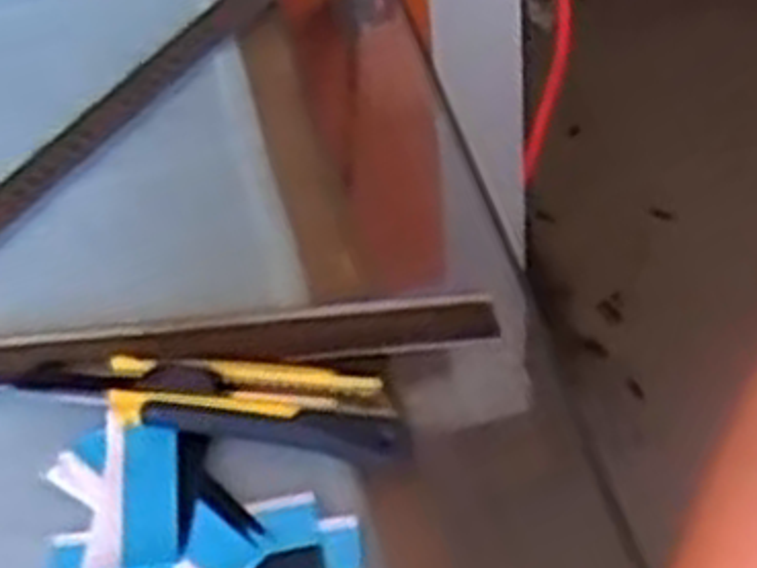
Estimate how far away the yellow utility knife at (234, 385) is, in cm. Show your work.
Opposite edges: (112, 385), (393, 396)
Actual size parallel to the image plane ≈ 11.4 cm
Size in the image = √((393 − 112)² + (396 − 385)²) = 281 px
Focal length ≈ 1530 px
Depth = focal length × actual size ÷ size in the image = 1530 × 11.4 ÷ 281 = 62.1 cm
